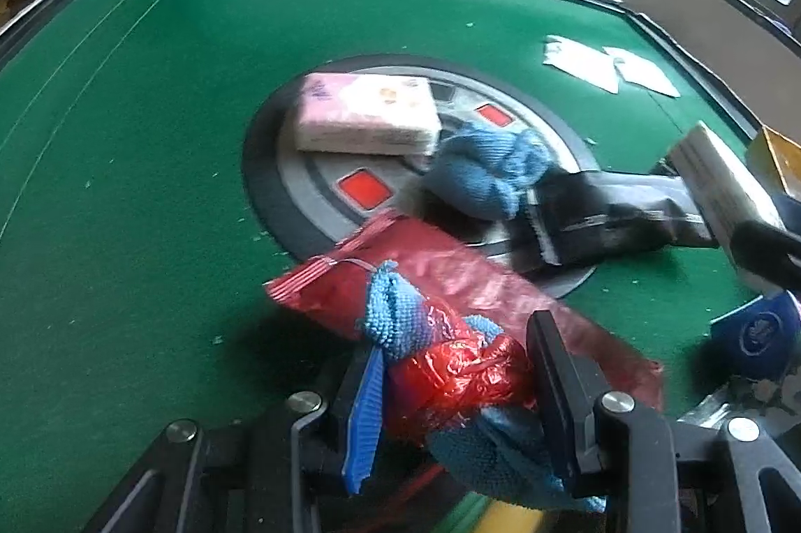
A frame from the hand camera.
The span of the blue cloth seen at (483,169) from edge to edge is 4.7 cm.
Of the black packet and the red foil bag seen at (327,286), the lower depth value goes to the red foil bag.
In the real scene, the blue cloth seen at (483,169) and the black packet seen at (584,217) are separated by 5.8 cm, point to point.
